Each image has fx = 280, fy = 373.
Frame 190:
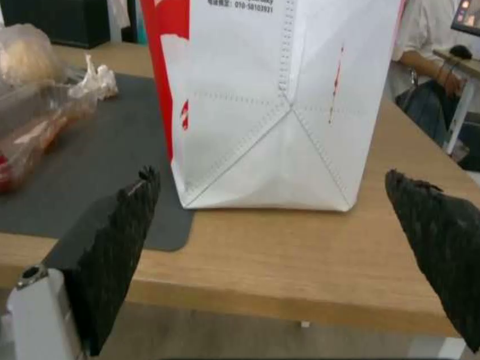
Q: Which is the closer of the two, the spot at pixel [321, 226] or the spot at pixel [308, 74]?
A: The spot at pixel [308, 74]
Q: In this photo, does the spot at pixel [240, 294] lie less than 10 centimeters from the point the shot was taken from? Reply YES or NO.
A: NO
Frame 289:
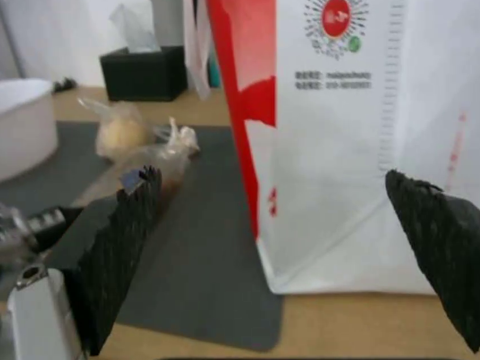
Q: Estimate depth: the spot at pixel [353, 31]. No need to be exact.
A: 20 centimeters
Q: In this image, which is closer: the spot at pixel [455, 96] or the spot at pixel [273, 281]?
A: The spot at pixel [455, 96]
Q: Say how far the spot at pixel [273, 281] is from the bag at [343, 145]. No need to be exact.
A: 12 centimeters
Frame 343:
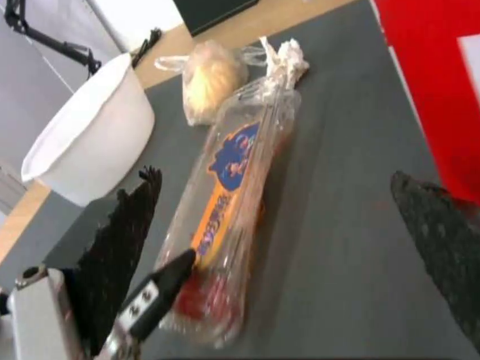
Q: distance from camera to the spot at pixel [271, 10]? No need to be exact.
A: 51 centimeters
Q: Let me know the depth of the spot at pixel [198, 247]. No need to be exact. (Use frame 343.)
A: 24 centimeters
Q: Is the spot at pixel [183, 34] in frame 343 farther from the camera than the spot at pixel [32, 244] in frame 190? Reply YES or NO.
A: YES
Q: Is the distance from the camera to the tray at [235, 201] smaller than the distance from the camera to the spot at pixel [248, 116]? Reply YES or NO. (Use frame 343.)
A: YES
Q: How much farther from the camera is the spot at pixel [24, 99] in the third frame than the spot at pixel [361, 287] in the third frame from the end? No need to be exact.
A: 70 centimeters
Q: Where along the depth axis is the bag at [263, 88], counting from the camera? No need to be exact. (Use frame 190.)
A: 26 centimeters
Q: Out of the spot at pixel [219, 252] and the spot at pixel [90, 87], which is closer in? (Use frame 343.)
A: The spot at pixel [219, 252]
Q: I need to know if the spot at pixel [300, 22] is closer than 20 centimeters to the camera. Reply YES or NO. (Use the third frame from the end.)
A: NO
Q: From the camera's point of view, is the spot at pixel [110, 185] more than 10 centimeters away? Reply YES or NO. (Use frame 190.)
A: YES
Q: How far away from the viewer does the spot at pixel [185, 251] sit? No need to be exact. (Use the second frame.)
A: 34 centimeters
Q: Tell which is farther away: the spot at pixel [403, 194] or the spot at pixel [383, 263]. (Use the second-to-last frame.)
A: The spot at pixel [383, 263]
